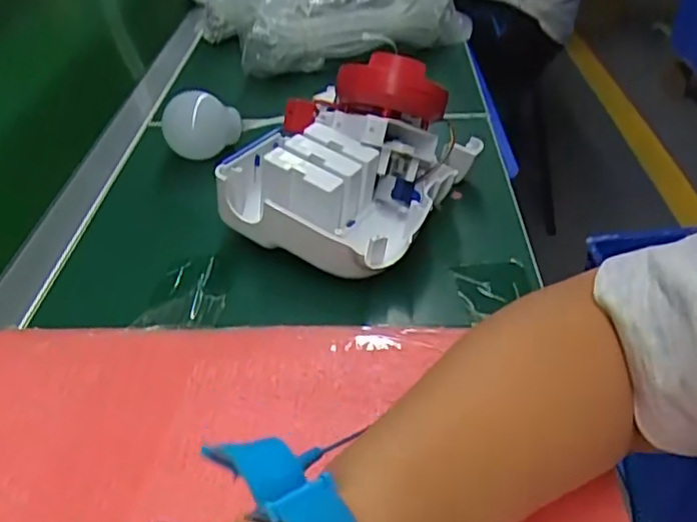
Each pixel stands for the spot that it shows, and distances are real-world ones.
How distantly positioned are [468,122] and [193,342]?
38.6 cm

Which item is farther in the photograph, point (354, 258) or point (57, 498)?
point (354, 258)

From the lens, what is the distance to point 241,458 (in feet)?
0.685

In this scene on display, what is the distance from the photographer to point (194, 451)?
32.8 cm

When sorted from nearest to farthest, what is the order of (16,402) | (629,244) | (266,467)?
(266,467) < (16,402) < (629,244)

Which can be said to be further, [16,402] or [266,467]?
[16,402]

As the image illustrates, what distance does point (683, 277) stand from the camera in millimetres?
254

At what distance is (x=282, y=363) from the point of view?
368 mm

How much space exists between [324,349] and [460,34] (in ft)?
1.755

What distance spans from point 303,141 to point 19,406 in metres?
0.254

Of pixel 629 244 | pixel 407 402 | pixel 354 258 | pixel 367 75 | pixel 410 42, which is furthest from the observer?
pixel 629 244

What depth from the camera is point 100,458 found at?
1.080ft

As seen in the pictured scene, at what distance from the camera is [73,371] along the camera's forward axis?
372 millimetres

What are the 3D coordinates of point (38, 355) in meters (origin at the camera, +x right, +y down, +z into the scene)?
(-0.189, 0.058, 0.383)

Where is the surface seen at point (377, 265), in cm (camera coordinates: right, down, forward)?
(1.9, 0.3, 41.9)

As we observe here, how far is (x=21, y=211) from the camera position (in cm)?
145.9

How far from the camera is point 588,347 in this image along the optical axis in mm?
260

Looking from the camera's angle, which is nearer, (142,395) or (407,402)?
(407,402)

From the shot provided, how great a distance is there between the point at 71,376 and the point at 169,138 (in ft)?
0.892

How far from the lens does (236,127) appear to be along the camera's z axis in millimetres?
603

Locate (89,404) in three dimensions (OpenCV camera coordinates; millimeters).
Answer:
(-145, 81, 351)

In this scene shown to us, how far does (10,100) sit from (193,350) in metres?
1.259

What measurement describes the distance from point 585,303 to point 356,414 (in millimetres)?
135
